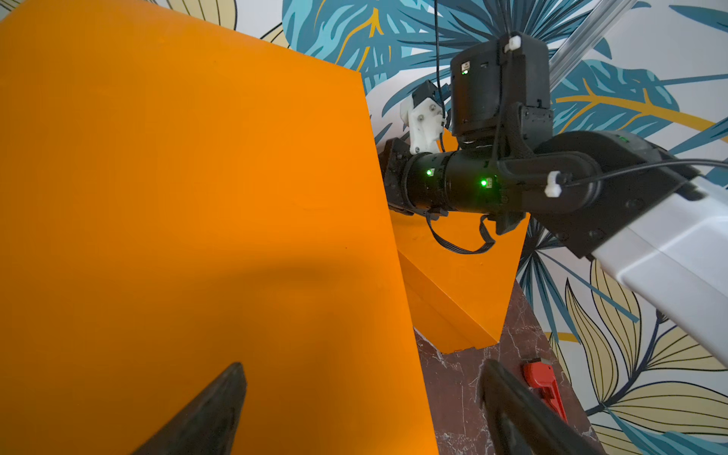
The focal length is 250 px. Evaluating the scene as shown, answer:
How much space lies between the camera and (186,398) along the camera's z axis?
10.6cm

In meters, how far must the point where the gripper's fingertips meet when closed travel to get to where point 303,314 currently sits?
0.055

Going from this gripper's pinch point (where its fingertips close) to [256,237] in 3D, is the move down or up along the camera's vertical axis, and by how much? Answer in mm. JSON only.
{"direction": "up", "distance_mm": 44}

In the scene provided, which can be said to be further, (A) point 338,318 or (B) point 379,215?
(B) point 379,215

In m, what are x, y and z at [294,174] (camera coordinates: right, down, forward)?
(-0.050, -0.035, 0.184)

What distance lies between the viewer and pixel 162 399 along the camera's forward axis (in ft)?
0.338

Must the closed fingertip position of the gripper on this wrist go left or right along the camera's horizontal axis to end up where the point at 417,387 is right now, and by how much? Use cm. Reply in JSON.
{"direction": "right", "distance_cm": 3.0}

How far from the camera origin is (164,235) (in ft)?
0.433

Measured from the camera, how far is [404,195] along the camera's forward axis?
0.285 metres

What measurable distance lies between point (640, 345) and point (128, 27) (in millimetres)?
768

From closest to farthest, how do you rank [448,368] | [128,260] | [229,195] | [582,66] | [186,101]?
[128,260], [229,195], [186,101], [448,368], [582,66]

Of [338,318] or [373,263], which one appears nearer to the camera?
[338,318]

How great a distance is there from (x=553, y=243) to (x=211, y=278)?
64.6cm

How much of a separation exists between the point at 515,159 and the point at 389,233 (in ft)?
0.338

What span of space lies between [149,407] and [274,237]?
87 millimetres

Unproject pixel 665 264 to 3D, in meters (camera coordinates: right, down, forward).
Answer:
(0.160, 0.019, 0.134)

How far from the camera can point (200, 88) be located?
18.7 centimetres

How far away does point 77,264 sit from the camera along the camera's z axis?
11.3cm

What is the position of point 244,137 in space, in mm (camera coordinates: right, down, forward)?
(-85, -59, 182)

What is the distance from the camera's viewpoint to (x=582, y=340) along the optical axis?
20.13 inches

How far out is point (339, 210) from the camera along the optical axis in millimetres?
184

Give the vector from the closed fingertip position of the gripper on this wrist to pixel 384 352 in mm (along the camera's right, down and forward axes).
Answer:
(12, 17, 51)

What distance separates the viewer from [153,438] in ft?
0.203

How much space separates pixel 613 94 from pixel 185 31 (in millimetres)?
650

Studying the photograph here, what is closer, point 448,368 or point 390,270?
point 390,270

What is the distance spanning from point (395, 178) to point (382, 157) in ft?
0.087

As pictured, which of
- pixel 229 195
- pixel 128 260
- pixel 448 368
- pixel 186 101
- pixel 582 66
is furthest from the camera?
pixel 582 66
